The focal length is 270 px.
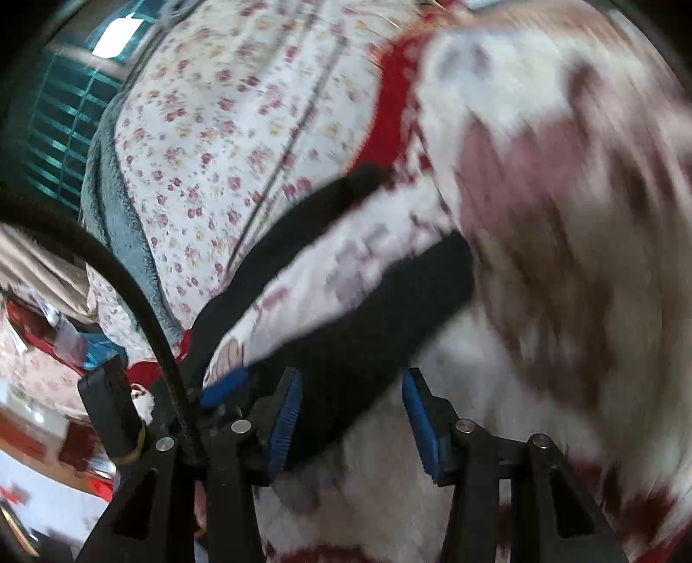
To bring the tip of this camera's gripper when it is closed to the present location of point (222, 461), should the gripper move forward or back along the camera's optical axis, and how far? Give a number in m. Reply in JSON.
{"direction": "back", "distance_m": 0.068}

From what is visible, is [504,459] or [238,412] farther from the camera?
[238,412]

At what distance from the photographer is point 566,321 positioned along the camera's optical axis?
80 millimetres

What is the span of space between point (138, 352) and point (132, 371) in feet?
0.33

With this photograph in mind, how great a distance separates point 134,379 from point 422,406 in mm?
982

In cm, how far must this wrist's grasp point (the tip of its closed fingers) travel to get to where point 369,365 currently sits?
3.0

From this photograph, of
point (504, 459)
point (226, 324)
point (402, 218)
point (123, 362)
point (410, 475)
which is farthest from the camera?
point (123, 362)

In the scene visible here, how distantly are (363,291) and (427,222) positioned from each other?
0.07 meters

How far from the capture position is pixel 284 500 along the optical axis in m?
0.16

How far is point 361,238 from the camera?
0.24 meters

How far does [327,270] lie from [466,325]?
150 millimetres

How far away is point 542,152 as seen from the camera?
0.07m

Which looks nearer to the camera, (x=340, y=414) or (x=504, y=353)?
(x=504, y=353)

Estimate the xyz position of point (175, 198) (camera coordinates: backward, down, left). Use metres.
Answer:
(-0.449, -0.232, 0.368)

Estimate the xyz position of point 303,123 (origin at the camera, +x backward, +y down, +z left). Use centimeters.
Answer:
(-32.6, -27.4, 6.6)

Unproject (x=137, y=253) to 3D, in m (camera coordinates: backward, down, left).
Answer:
(-0.522, -0.140, 0.547)

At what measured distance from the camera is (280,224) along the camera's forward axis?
32.3 cm

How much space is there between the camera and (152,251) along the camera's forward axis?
52.7cm

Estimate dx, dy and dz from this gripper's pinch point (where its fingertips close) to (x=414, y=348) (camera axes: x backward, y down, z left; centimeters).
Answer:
(-2.0, -1.3, -3.7)

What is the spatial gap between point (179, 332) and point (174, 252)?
229 millimetres

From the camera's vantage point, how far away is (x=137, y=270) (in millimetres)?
546

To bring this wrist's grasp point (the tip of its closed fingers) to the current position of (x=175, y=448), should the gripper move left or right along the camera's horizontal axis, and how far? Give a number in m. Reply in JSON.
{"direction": "left", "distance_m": 0.056}

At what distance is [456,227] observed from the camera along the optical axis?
177 millimetres

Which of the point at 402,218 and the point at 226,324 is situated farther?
the point at 226,324

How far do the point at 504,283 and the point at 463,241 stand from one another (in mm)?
50

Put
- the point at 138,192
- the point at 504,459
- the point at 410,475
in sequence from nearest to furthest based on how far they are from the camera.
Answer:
the point at 504,459 → the point at 410,475 → the point at 138,192

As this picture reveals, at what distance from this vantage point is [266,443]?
0.07m
